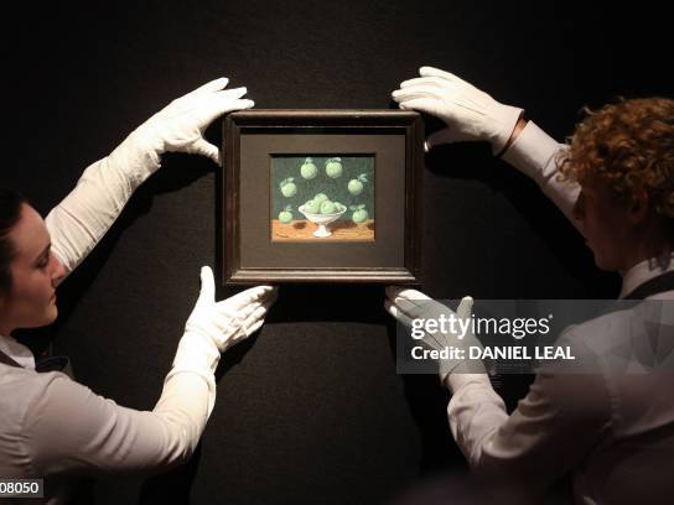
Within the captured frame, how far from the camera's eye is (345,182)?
1550mm

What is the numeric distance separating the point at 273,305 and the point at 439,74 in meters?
0.62

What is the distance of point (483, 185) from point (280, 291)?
1.67 feet

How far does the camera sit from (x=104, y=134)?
1.60 metres

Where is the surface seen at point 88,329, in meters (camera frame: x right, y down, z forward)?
(-0.56, 0.17, 1.64)

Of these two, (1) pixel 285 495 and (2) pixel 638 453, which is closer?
(2) pixel 638 453

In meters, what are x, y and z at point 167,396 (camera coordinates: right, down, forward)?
(-0.34, 0.29, 1.44)

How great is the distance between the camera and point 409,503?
165 cm

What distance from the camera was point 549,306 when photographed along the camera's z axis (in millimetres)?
1629

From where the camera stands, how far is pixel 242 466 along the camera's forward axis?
1.66 meters

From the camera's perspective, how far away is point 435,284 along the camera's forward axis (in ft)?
5.36

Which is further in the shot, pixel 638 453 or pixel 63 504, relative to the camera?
pixel 63 504

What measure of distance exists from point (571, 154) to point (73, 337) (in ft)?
3.71

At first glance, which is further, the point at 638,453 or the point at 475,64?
the point at 475,64

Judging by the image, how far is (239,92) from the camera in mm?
1544

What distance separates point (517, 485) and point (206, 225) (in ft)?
2.74

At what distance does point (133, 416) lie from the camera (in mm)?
1269

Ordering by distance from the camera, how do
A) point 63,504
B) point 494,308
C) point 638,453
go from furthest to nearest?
point 494,308, point 63,504, point 638,453

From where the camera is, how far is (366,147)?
154 centimetres

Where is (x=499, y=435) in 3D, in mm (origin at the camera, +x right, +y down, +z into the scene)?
(272, 306, 1223)

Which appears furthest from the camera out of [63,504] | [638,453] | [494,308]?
[494,308]

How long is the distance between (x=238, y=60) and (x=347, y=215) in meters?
0.41

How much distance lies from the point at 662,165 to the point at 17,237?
40.1 inches
